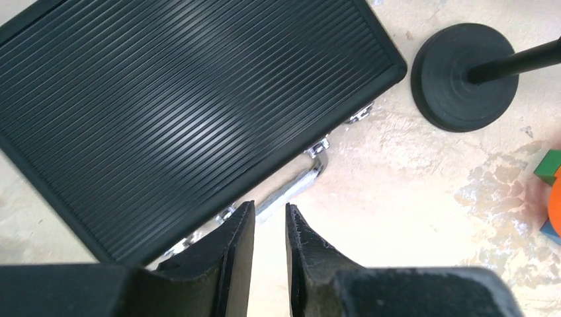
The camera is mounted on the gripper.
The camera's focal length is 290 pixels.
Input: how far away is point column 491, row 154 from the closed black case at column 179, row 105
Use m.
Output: 0.322 metres
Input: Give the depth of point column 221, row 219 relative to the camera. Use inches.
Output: 11.1 inches
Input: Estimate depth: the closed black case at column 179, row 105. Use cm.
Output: 21.7 centimetres
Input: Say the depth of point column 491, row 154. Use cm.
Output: 30.8 centimetres
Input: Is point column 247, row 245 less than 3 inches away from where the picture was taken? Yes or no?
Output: no
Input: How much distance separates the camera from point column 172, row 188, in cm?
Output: 22.1 centimetres
